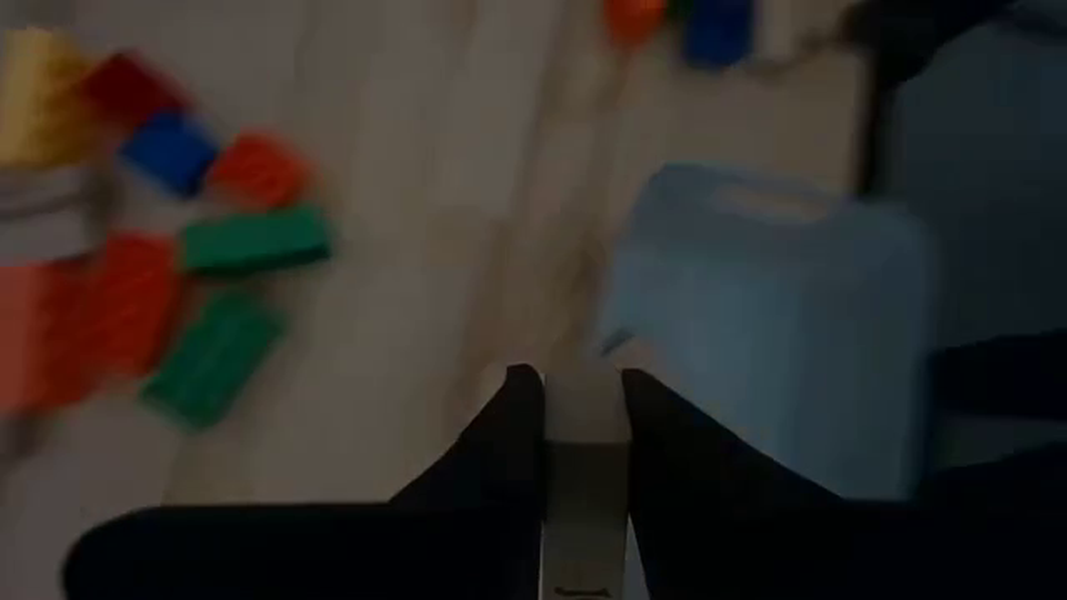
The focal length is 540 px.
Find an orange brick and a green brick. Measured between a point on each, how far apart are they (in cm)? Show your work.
Orange brick: at (260, 172), depth ≈ 26.7 cm
Green brick: at (217, 357), depth ≈ 25.5 cm
Difference across the image ≈ 9.2 cm
Depth difference = 26.7 - 25.5 = 1.2 cm
Straight-line distance = sqrt(difference across the image^2 + depth difference^2) = sqrt(9.2^2 + 1.2^2) = 9.3 cm
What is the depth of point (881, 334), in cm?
26.0
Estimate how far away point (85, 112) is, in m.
0.266
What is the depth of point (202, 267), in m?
0.251
